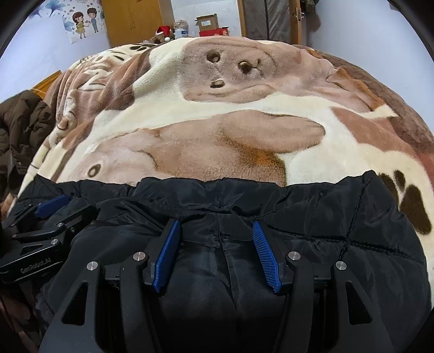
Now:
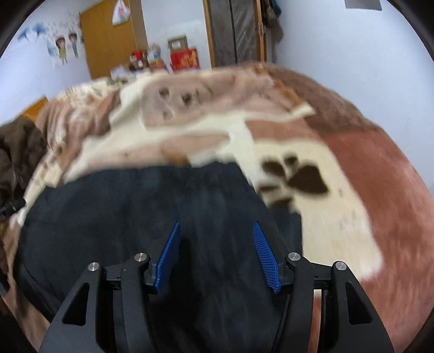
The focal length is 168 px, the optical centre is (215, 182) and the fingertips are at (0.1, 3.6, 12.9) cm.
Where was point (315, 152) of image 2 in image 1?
[415, 172]
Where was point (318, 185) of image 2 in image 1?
[423, 216]
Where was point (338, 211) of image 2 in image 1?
out of view
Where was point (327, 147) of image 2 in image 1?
[423, 167]
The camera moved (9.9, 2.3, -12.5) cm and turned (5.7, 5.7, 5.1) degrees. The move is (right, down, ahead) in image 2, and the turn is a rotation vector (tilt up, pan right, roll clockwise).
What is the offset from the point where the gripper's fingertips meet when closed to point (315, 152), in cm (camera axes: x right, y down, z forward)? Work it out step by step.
Same point in image 1: (415, 172)
Lens distortion: too large to triangulate
Estimated depth ≈ 25.8 cm
Right of the camera ≈ 17.9 cm
Down from the camera ≈ -5.4 cm
Offset = (right, down, depth) - fingertips = (17.9, -5.4, 25.8) - (0.1, 3.6, 12.9) = (17.8, -9.0, 12.9) cm
Is that point where the fingertips would close? no
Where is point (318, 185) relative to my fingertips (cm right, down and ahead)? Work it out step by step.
Same point in image 1: (423, 216)
Lens distortion: too large to triangulate
Estimated depth ≈ 21.9 cm
Right of the camera ≈ 15.6 cm
Down from the camera ≈ 0.3 cm
Offset = (right, down, depth) - fingertips = (15.6, 0.3, 21.9) - (0.1, 3.6, 12.9) = (15.5, -3.3, 9.0) cm
Is that point where the fingertips would close? no
